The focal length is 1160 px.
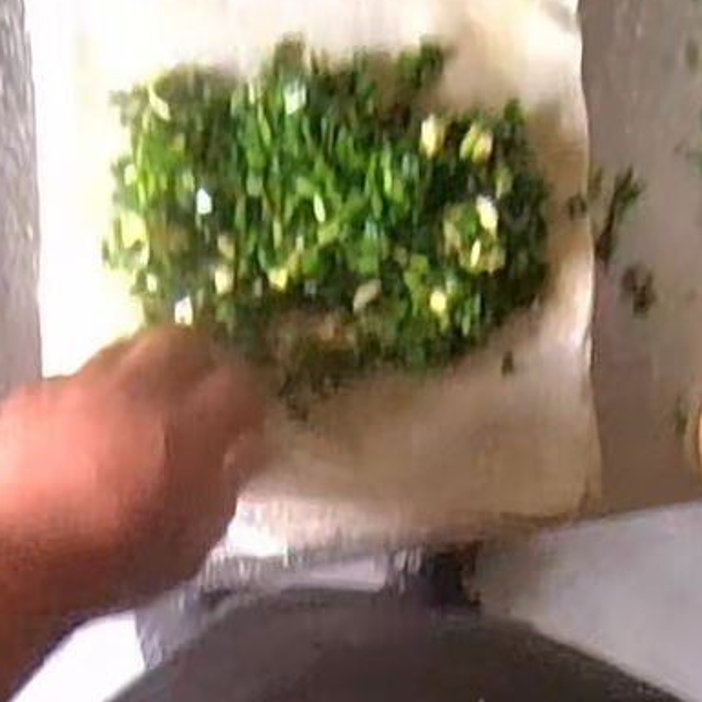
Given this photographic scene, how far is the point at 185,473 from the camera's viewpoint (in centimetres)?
43.2

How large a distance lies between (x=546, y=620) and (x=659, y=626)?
14.3cm

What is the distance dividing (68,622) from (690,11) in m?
0.416

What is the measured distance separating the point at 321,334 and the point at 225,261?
0.055m

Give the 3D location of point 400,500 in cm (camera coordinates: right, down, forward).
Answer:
(2.3, 6.9, 52.8)

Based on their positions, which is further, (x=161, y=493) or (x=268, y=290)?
(x=268, y=290)

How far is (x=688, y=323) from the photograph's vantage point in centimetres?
58.0

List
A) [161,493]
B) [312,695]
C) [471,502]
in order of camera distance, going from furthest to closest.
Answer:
1. [471,502]
2. [161,493]
3. [312,695]

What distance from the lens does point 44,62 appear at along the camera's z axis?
506mm

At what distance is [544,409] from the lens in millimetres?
526

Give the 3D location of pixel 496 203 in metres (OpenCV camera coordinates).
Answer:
(0.062, -0.063, 0.501)

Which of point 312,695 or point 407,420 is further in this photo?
point 407,420

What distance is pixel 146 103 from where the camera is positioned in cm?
49.5

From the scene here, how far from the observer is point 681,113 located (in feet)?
1.907

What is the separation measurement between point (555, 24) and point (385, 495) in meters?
0.226

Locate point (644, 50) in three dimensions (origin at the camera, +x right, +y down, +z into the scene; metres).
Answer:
(0.145, -0.148, 0.581)

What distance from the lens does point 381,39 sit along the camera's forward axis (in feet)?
1.715

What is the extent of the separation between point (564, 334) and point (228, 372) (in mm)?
163

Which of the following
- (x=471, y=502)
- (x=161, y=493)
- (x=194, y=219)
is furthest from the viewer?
(x=471, y=502)

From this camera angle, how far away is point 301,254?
1.610ft

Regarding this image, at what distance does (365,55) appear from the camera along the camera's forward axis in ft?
1.707

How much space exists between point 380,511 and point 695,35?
284 mm

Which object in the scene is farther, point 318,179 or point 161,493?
point 318,179
